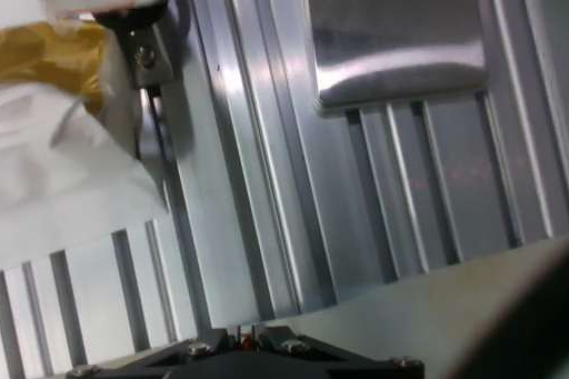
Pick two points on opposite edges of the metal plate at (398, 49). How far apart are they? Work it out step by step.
Actual size ≈ 10.0 cm
Edge pixels: (310, 56), (481, 36)
Size in the image = √((481 - 310)² + (56 - 36)²) = 172 px
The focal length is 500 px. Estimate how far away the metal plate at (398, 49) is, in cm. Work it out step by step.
Distance = focal length × actual size / size in the image = 500 × 10.0 / 172 = 29.1 cm
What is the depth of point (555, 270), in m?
0.305
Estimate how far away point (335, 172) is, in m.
0.309
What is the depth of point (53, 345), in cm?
31.0
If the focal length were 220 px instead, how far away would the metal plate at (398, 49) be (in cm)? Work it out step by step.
Distance = focal length × actual size / size in the image = 220 × 10.0 / 172 = 12.8 cm
